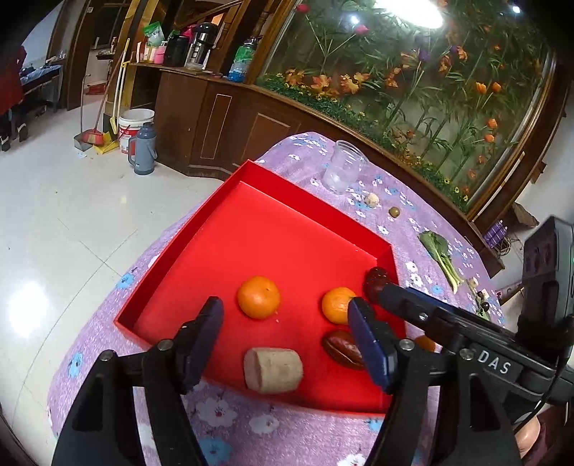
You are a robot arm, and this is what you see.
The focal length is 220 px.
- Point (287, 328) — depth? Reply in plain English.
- Point (287, 328) sits 17.8 centimetres from the camera.
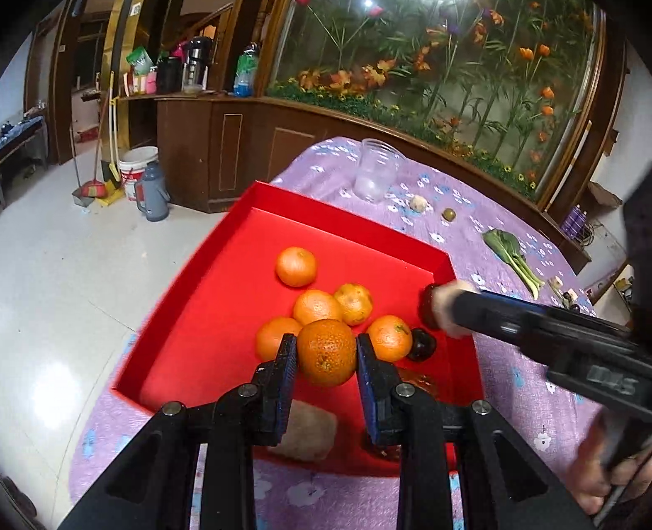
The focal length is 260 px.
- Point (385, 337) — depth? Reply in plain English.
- Point (385, 337) sits 17.2 centimetres from the camera.
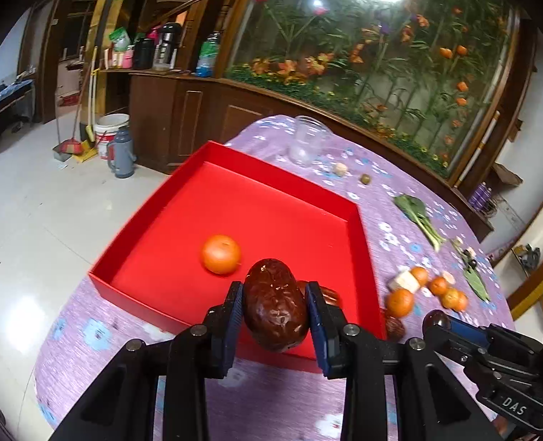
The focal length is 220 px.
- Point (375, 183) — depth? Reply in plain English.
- Point (375, 183) sits 51.0 centimetres from the camera.
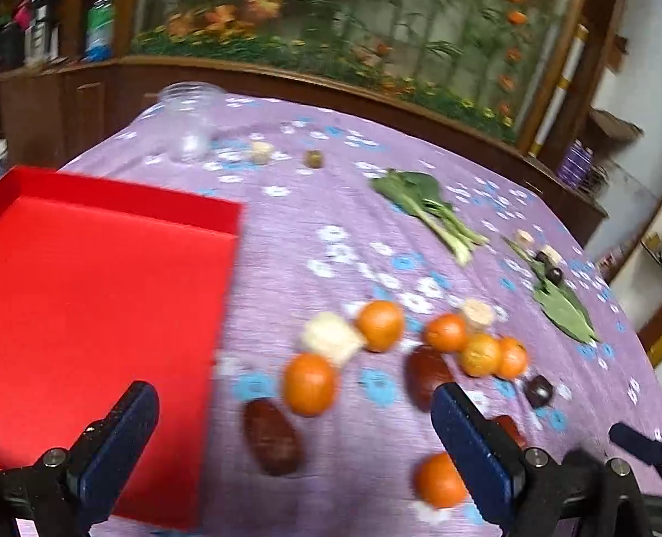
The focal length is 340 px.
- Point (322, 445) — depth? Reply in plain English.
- Point (322, 445) sits 17.0 centimetres from the camera.
